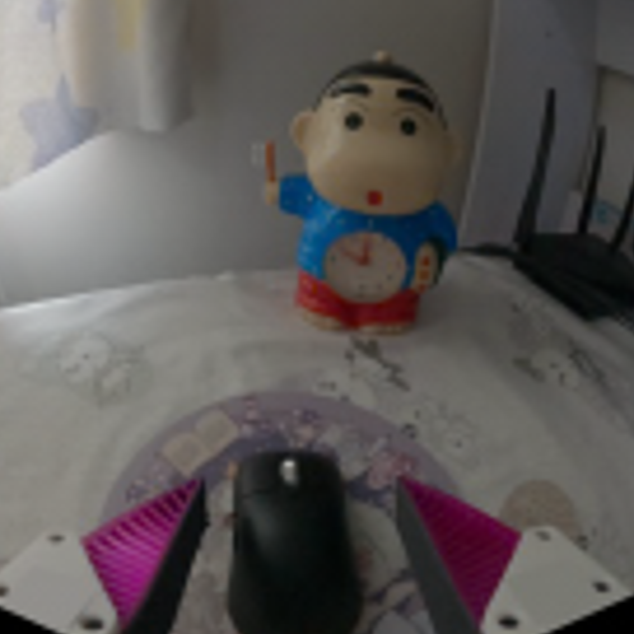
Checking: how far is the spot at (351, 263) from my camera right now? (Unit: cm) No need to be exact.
32 cm
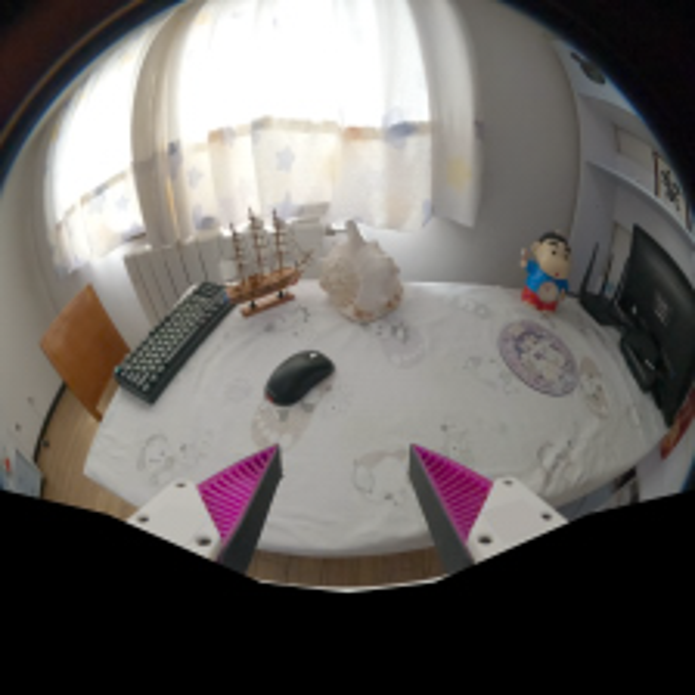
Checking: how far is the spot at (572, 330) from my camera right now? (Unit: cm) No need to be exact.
55 cm
